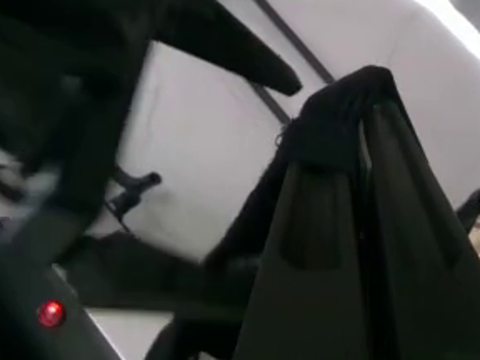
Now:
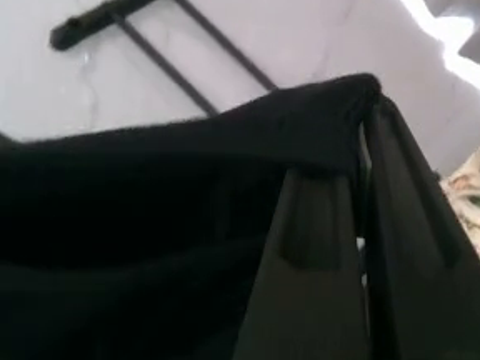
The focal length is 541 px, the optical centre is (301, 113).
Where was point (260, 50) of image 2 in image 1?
[324, 46]
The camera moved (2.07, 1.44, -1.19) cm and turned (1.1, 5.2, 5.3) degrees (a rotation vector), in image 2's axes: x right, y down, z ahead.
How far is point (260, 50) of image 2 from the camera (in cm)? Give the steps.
Same point in image 1: (324, 46)
Lens distortion: small
Without the rotation = (324, 46) rotated by (-1.1, -5.2, -5.3) degrees = (269, 57)
Parallax in x = 269 − 260 = 9 px, too small to triangulate
Depth ≈ 122.2 cm
